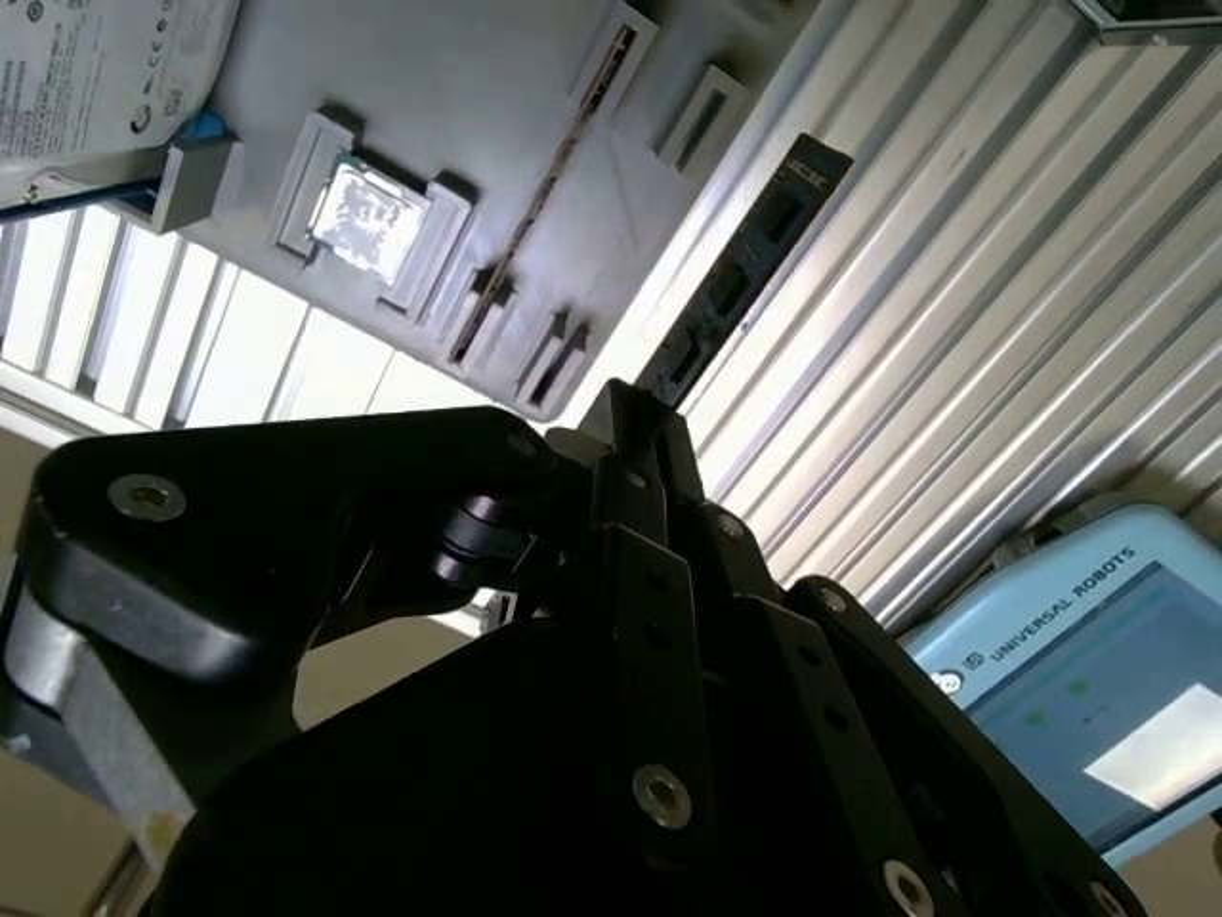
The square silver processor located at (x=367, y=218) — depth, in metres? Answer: 0.28m, roughly.
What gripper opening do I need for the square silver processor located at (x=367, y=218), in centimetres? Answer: I'd put it at 4cm.
